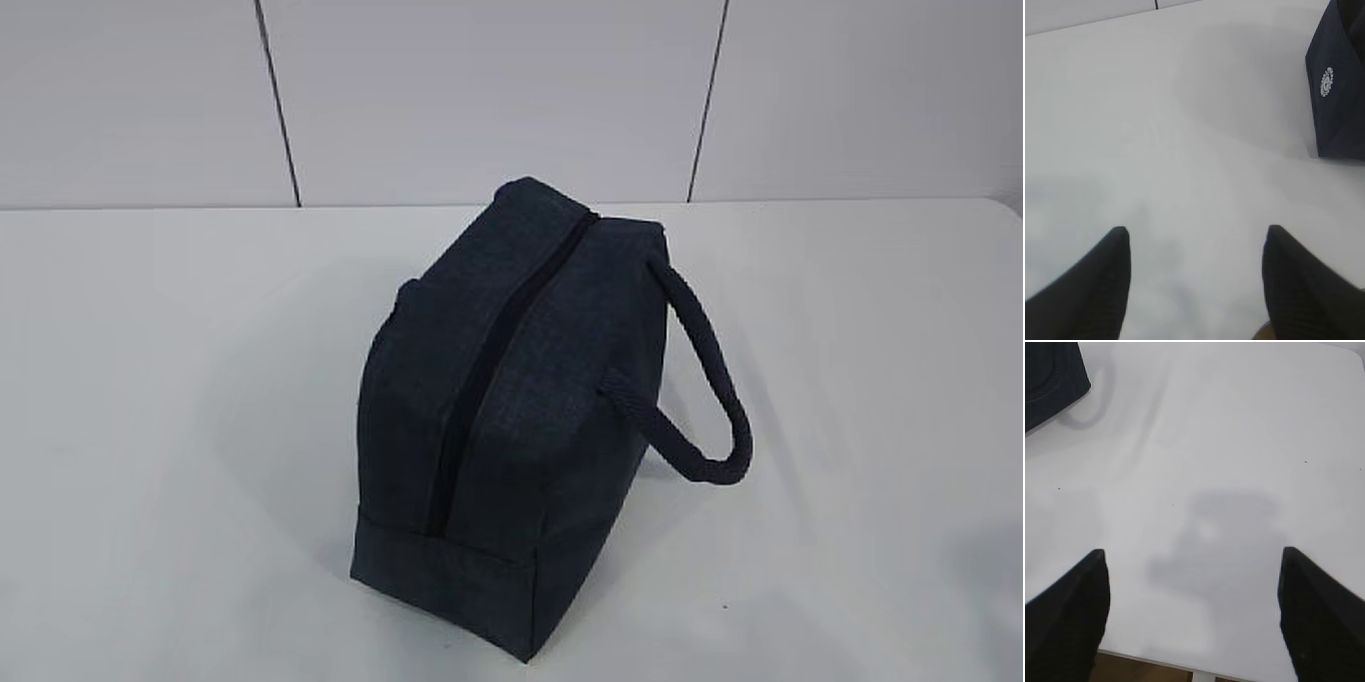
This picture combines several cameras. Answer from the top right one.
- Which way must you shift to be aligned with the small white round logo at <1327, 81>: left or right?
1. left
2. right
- 2.
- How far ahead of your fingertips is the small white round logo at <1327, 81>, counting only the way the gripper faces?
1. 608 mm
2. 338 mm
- 2.
